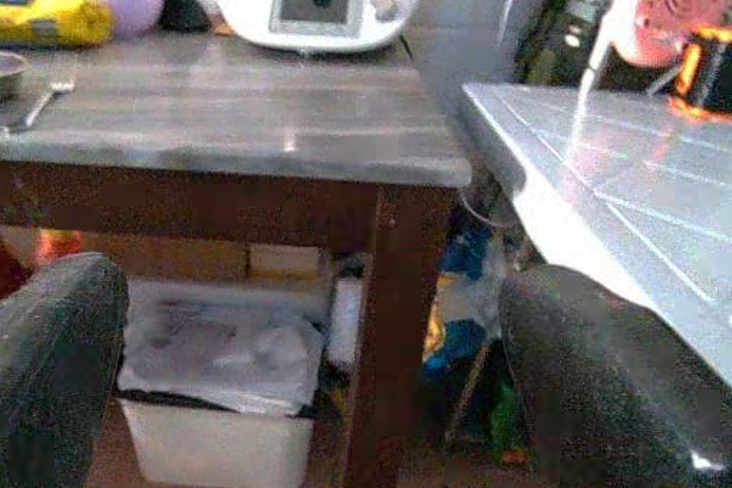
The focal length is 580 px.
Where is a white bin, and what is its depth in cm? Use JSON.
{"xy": [253, 454], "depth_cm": 92.5}
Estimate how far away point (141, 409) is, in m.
0.898
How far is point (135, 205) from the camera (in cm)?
50.5
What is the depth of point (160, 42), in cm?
84.4
